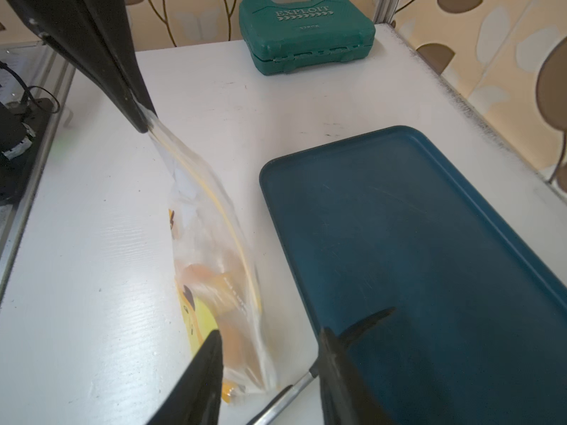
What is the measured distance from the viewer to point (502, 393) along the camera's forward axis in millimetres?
231

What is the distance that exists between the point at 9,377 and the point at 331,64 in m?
0.616

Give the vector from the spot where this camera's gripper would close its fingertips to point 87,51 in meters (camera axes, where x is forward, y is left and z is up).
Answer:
(0.028, 0.104, 0.133)

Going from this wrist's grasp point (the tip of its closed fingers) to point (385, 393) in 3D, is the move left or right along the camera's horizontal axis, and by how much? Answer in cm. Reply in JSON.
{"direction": "right", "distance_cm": 9.7}

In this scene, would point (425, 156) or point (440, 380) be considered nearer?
point (440, 380)

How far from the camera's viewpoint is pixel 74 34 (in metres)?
0.117

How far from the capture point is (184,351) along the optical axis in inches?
8.99

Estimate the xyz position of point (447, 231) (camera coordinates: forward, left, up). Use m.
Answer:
(0.308, -0.199, -0.022)

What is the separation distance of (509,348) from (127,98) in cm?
38.5

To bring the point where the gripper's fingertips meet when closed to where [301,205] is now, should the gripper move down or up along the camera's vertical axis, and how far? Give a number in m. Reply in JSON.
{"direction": "up", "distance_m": 0.057}

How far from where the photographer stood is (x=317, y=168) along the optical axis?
34.2cm

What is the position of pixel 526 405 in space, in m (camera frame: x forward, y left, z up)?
(0.228, -0.212, -0.158)

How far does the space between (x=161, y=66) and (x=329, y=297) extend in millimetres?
503

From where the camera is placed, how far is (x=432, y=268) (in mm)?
283

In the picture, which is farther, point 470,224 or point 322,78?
point 322,78

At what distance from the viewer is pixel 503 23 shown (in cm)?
40.5

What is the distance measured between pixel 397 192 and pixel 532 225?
168 mm

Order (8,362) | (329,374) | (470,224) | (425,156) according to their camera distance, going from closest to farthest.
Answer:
(329,374) → (8,362) → (470,224) → (425,156)

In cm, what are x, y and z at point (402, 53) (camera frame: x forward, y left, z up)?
(51.9, -25.0, 31.5)

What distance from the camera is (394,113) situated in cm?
41.9

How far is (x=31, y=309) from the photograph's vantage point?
0.767 feet

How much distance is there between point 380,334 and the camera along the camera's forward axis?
0.246m

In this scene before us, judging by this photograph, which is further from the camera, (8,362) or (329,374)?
(8,362)

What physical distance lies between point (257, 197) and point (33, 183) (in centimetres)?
31.5

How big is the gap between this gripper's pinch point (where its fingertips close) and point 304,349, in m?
0.162

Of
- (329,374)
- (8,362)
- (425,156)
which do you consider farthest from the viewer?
(425,156)

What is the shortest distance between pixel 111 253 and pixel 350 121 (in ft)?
1.278
